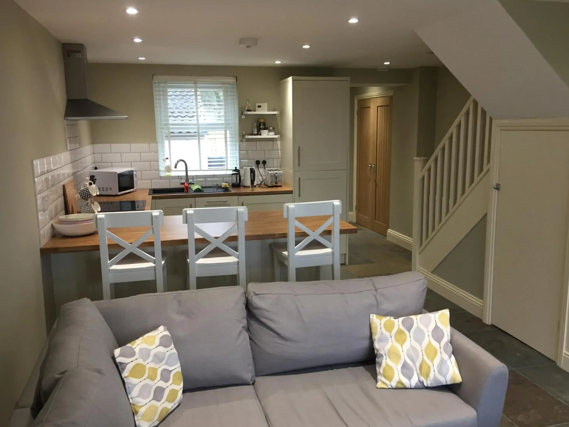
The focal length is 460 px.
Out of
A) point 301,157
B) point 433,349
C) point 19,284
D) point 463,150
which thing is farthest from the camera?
point 301,157

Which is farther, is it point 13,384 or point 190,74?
point 190,74

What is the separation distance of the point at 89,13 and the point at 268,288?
7.27ft

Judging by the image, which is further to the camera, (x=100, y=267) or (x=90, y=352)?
(x=100, y=267)

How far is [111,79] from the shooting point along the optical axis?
17.9ft

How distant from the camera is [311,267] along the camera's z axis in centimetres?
378

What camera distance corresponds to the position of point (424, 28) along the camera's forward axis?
3415mm

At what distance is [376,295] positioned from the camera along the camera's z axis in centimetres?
247

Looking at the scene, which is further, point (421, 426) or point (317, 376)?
point (317, 376)

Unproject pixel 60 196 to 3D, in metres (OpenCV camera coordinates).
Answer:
(-1.80, -0.14, 3.72)

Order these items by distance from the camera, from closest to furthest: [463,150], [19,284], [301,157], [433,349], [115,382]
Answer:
[115,382], [433,349], [19,284], [463,150], [301,157]

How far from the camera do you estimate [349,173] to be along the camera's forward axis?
7331 millimetres

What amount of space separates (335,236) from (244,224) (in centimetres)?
66

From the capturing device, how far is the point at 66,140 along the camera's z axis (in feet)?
13.4

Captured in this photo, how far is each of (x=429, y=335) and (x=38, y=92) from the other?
9.88ft

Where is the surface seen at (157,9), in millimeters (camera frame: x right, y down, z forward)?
(-821, -1319, 2985)

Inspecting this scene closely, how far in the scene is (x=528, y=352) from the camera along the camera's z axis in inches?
134

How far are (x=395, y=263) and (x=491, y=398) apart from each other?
3.69 meters

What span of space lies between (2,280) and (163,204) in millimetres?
2894

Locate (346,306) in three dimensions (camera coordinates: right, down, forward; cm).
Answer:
(32, 48, 241)

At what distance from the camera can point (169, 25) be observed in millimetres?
3459

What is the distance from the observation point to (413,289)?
2.52 m

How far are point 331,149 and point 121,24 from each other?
286 cm
